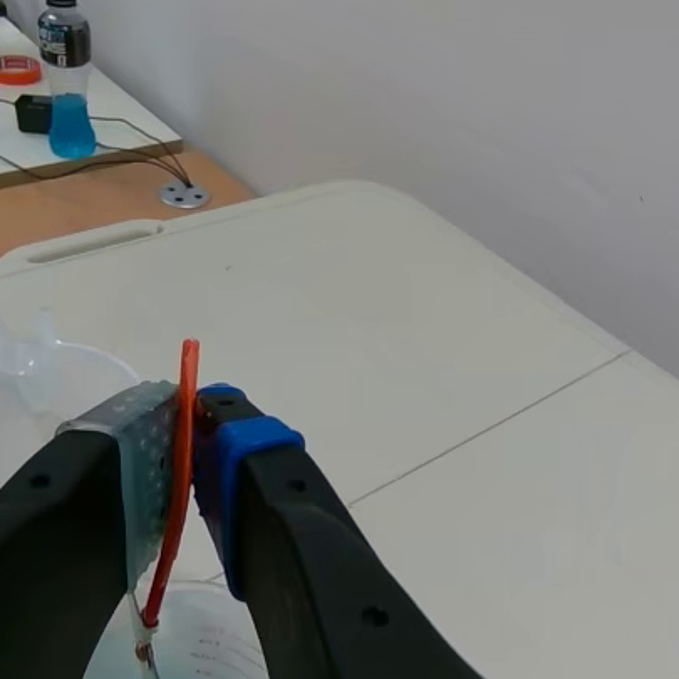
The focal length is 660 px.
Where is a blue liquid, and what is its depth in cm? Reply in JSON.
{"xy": [71, 138], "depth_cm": 97.3}
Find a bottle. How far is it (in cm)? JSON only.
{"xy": [61, 25], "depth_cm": 85.4}
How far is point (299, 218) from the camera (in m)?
0.527
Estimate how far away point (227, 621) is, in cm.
20.8
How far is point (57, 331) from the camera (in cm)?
40.5
